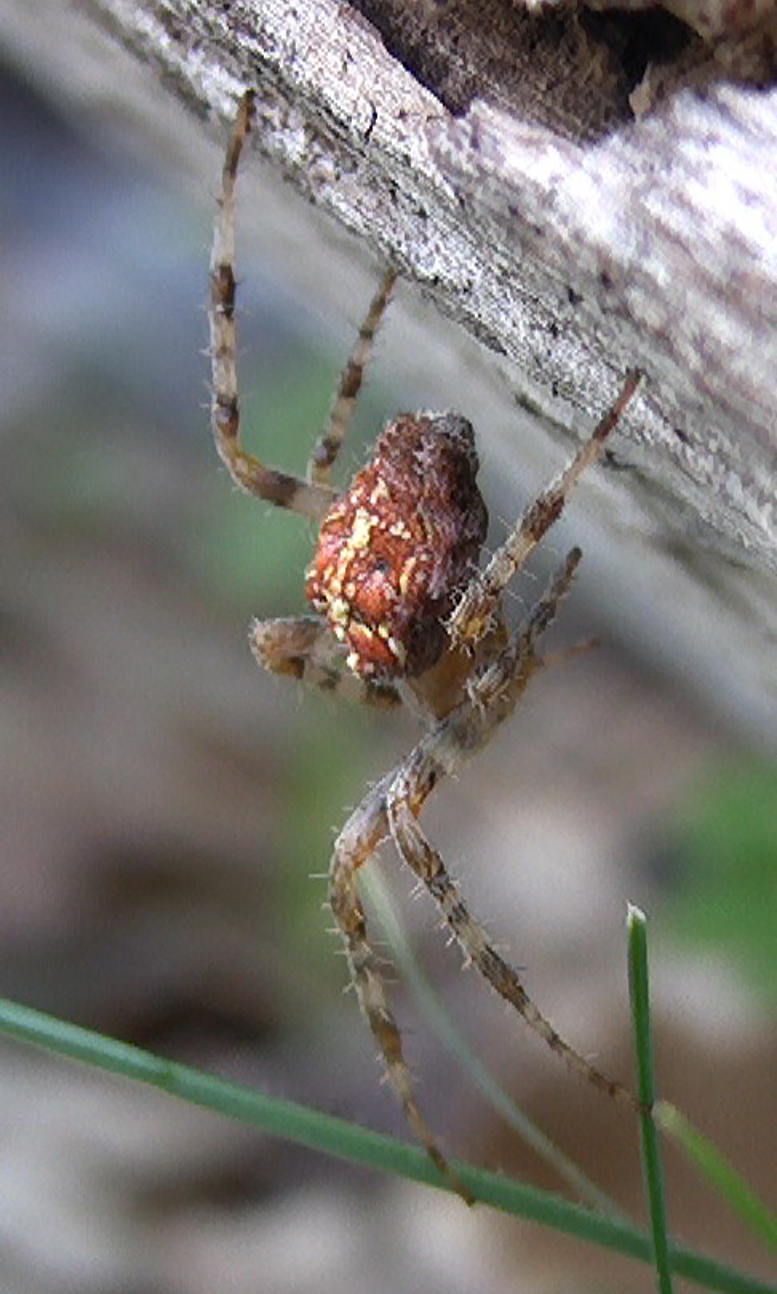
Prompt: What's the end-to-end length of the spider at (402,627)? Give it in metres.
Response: 0.030

